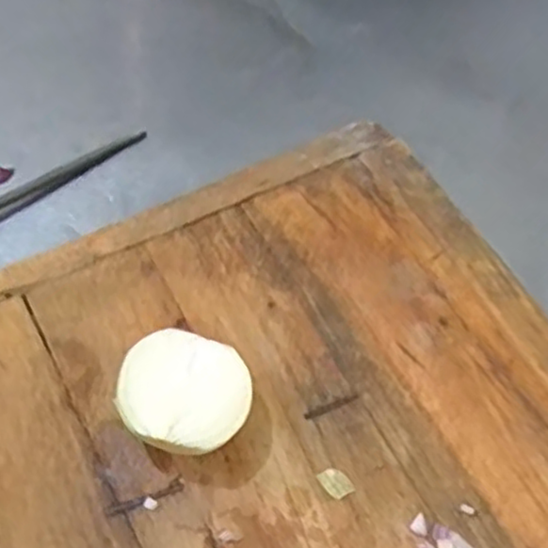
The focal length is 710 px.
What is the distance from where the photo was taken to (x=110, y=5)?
2.967ft

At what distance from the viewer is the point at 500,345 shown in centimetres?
60.2

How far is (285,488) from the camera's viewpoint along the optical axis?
1.748 ft

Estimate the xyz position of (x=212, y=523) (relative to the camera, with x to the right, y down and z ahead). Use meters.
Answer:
(-0.046, 0.187, 0.513)

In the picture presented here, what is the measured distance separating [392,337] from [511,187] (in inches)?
11.27

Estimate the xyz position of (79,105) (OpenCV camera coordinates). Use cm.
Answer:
(-22.7, -19.2, 82.7)

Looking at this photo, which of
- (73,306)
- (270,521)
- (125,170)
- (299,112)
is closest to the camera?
(270,521)

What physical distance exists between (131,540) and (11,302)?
0.745ft

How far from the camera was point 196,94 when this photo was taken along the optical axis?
2.829 feet

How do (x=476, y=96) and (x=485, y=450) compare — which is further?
(x=476, y=96)

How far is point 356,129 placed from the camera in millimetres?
710

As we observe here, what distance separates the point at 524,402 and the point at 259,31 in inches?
21.53

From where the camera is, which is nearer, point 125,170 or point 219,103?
point 125,170

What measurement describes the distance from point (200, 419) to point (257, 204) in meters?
0.230

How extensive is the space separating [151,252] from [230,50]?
366 millimetres

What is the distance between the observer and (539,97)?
2.873ft

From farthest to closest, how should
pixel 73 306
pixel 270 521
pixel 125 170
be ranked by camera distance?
pixel 125 170 > pixel 73 306 > pixel 270 521

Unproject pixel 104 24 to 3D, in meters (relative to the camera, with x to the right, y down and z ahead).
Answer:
(-0.210, -0.302, 0.890)

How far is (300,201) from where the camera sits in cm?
66.1

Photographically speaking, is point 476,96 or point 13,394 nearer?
point 13,394

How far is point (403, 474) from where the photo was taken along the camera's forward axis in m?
0.551

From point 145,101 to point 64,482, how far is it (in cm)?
48.8

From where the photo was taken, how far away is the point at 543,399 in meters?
0.580
